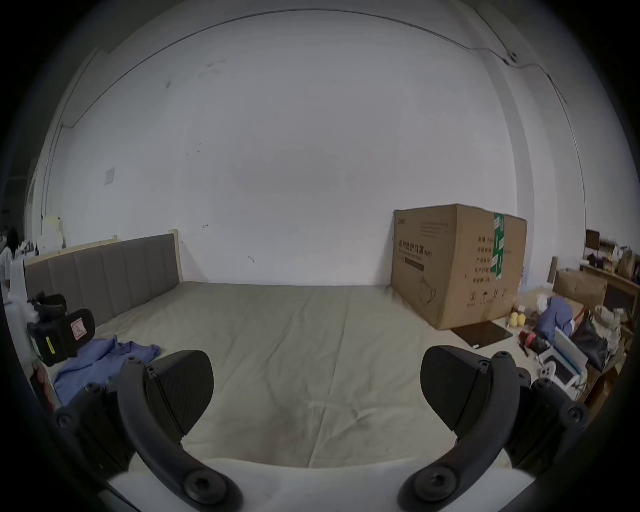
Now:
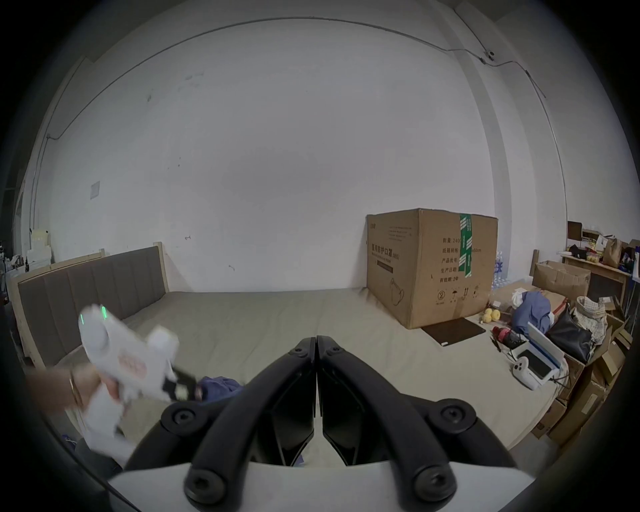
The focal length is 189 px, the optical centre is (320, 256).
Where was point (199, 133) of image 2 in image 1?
[220, 119]
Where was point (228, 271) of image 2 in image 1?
[247, 262]
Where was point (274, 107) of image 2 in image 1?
[301, 96]
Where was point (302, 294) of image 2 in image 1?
[324, 290]
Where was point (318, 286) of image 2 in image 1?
[341, 281]
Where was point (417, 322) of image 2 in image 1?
[447, 323]
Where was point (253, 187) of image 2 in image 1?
[278, 176]
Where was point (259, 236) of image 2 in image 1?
[282, 226]
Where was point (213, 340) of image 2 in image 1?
[231, 335]
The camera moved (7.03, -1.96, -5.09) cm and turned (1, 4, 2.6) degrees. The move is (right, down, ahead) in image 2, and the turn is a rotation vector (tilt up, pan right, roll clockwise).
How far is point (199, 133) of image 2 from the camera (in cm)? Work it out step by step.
Match in image 1: (220, 119)
Lens distortion: too large to triangulate
Depth by eye ≈ 100.1 cm
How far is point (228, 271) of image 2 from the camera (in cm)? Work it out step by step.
Match in image 1: (247, 262)
Lens distortion: too large to triangulate
Depth by eye ≈ 118.2 cm
